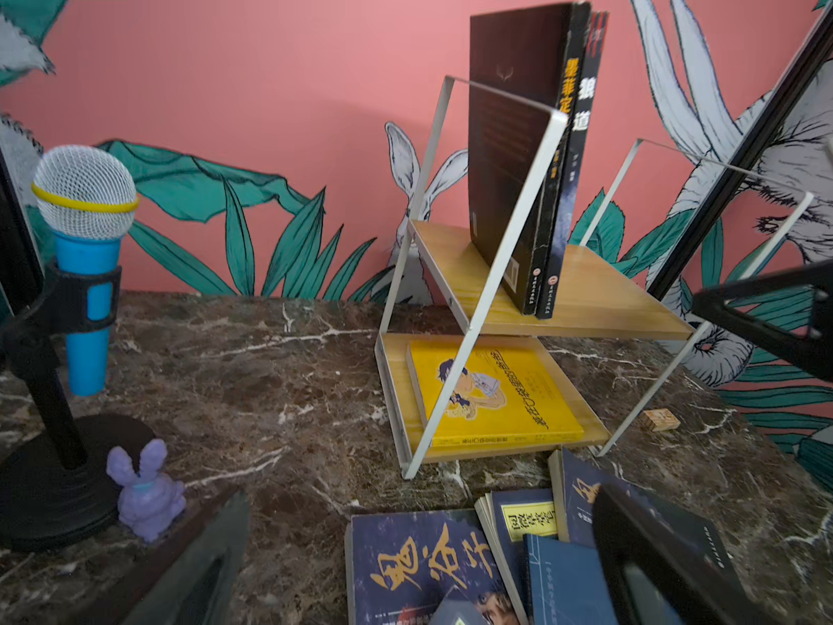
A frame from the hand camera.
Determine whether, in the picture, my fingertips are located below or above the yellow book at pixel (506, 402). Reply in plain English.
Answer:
In the picture, the fingertips are below the yellow book at pixel (506, 402).
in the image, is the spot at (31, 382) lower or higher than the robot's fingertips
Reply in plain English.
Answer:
In the image, the spot at (31, 382) appears higher than the robot's fingertips.
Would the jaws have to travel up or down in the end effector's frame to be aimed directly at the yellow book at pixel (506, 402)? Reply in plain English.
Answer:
For pointing at the yellow book at pixel (506, 402), the required vertical shift in the gripper frame is down.
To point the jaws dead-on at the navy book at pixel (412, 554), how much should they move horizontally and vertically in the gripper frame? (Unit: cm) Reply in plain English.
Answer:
To line the gripper up with the navy book at pixel (412, 554), it should move 0.2 cm left and 24.1 cm down.
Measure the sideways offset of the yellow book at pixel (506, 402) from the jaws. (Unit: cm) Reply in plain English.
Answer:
The sideways correction needed to align the end effector with the yellow book at pixel (506, 402) is 12.0 cm right.
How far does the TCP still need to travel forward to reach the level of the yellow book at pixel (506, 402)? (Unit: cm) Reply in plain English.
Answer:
Ignoring sideways offset, the yellow book at pixel (506, 402) is ahead of the fingertips along the tool axis by 29.1 cm.
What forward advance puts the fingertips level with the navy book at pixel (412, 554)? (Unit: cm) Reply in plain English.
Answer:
Projected onto the approach axis, the distance from the fingertips to the navy book at pixel (412, 554) comes to 12.4 cm.
